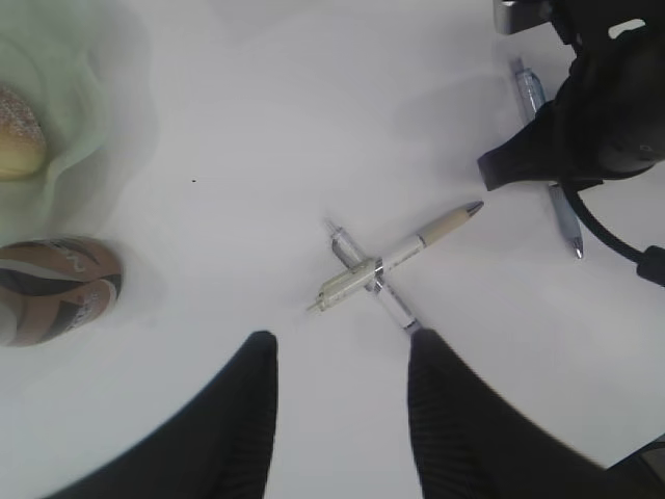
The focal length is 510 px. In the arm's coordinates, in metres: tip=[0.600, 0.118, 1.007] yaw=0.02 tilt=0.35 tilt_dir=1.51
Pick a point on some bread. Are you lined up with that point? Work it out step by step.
Bread: pixel (22, 137)
Spot straight below the gripper: (327, 271)
Gap right in the image ≈ -0.185 m
Gap up in the image ≈ 0.084 m
Image right, in the arm's axes = (cos(yaw), sin(yaw)) = (cos(0.02), sin(0.02)) = (1.000, 0.020)
Image up, in the arm's axes = (-sin(yaw), cos(yaw)) = (-0.020, 1.000)
Move = gap right × image right + gap up × image up = -0.185 × (1.000, 0.020) + 0.084 × (-0.020, 1.000) = (-0.187, 0.080) m
Target = tip + move = (0.600, 0.118) + (-0.187, 0.080) = (0.413, 0.198) m
Distance to move = √((-0.187)² + 0.080²) = 0.203 m
Lined up (within 0.02 m)? 0.203 ≥ 0.02, so no
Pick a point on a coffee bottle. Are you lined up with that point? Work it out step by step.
Coffee bottle: pixel (58, 283)
Spot straight below the gripper: (327, 271)
Gap right in the image ≈ -0.143 m
Gap up in the image ≈ 0.001 m
Image right, in the arm's axes = (cos(yaw), sin(yaw)) = (cos(0.02), sin(0.02)) = (1.000, 0.020)
Image up, in the arm's axes = (-sin(yaw), cos(yaw)) = (-0.020, 1.000)
Move = gap right × image right + gap up × image up = -0.143 × (1.000, 0.020) + 0.001 × (-0.020, 1.000) = (-0.143, -0.002) m
Target = tip + move = (0.600, 0.118) + (-0.143, -0.002) = (0.457, 0.116) m
Distance to move = √((-0.143)² + (-0.002)²) = 0.143 m
Lined up (within 0.02 m)? 0.143 ≥ 0.02, so no
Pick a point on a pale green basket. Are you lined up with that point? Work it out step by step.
Pale green basket: pixel (47, 35)
Spot straight below the gripper: (327, 271)
Gap right in the image ≈ -0.188 m
Gap up in the image ≈ 0.157 m
Image right, in the arm's axes = (cos(yaw), sin(yaw)) = (cos(0.02), sin(0.02)) = (1.000, 0.020)
Image up, in the arm's axes = (-sin(yaw), cos(yaw)) = (-0.020, 1.000)
Move = gap right × image right + gap up × image up = -0.188 × (1.000, 0.020) + 0.157 × (-0.020, 1.000) = (-0.191, 0.153) m
Target = tip + move = (0.600, 0.118) + (-0.191, 0.153) = (0.409, 0.271) m
Distance to move = √((-0.191)² + 0.153²) = 0.245 m
Lined up (within 0.02 m)? 0.245 ≥ 0.02, so no
